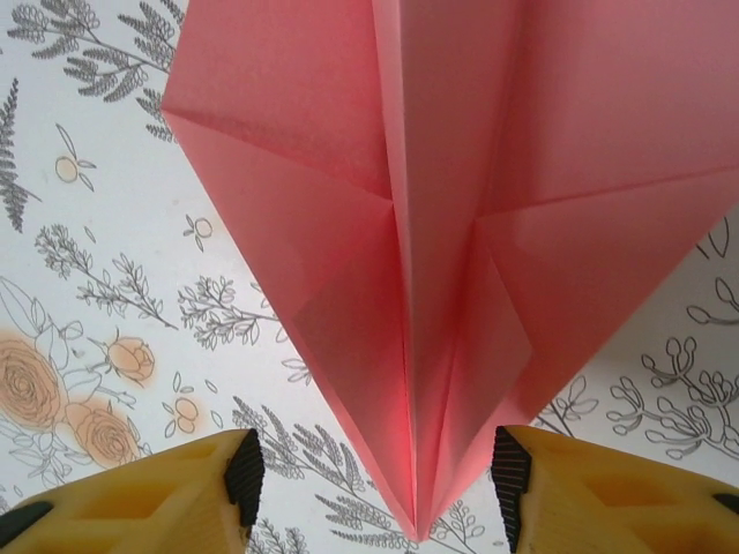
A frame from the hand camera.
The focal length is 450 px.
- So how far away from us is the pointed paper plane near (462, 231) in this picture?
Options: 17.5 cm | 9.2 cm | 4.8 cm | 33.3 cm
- 9.2 cm
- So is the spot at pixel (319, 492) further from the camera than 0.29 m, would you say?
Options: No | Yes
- No
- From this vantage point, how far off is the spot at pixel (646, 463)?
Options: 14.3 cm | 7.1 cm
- 7.1 cm
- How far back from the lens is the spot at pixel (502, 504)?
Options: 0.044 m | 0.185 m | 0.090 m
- 0.090 m
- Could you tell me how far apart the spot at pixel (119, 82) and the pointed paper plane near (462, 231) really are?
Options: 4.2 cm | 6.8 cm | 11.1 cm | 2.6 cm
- 11.1 cm
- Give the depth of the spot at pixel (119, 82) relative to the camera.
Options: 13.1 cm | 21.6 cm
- 13.1 cm
